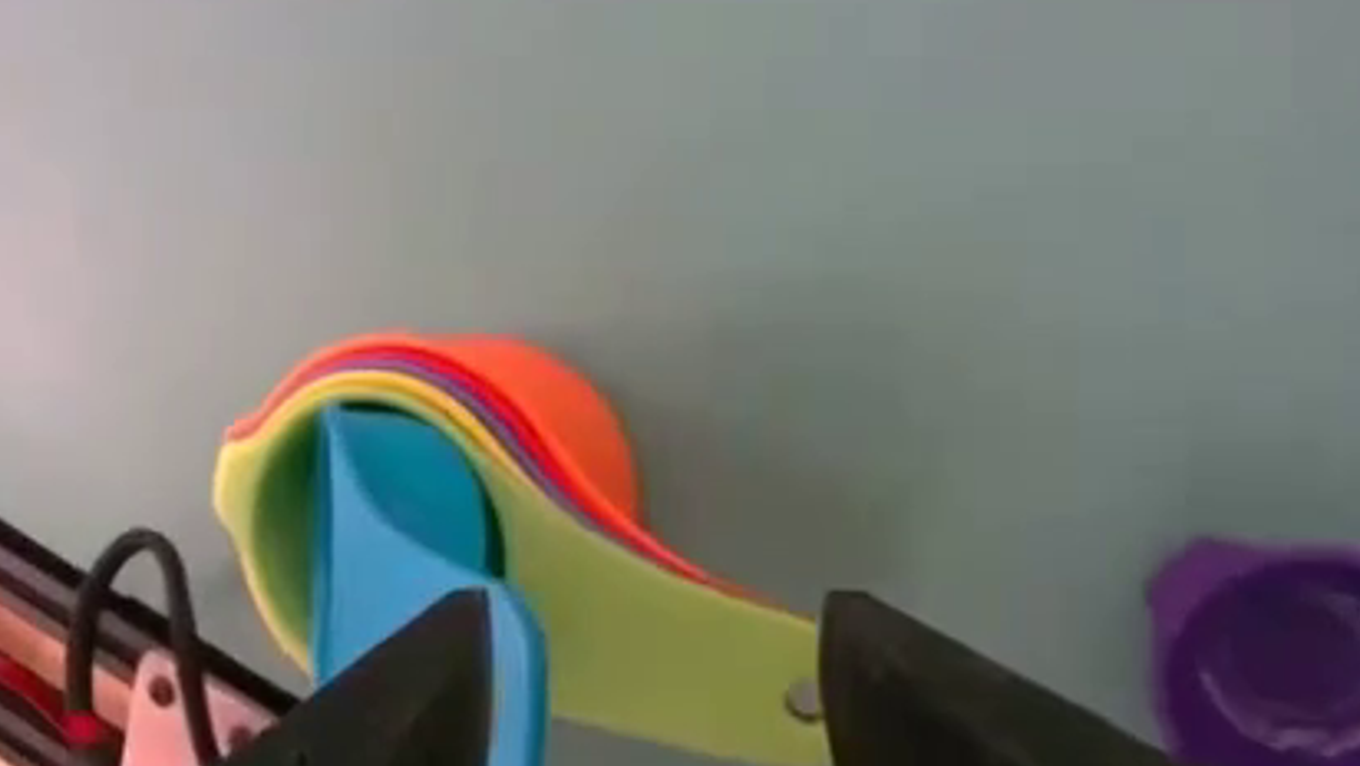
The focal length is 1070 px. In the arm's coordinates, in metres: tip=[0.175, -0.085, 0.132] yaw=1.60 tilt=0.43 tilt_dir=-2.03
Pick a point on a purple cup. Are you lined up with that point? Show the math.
Purple cup: pixel (1335, 675)
Going straight down, the gripper lands at: (845, 447)
Offset right in the picture ≈ 0.091 m
Offset up in the picture ≈ -0.035 m
Picture right, in the arm's axes = (cos(yaw), sin(yaw)) = (cos(1.60), sin(1.60)) = (-0.029, 1.000)
Picture up, in the arm's axes = (-sin(yaw), cos(yaw)) = (-1.000, -0.029)
Move = offset right × picture right + offset up × picture up = 0.091 × (-0.029, 1.000) + (-0.035) × (-1.000, -0.029) = (0.032, 0.092) m
New position = tip + move = (0.175, -0.085) + (0.032, 0.092) = (0.207, 0.007) m
Distance to move = √(0.032² + 0.092²) = 0.097 m
Lined up (within 0.02 m)? 0.097 ≥ 0.02, so no
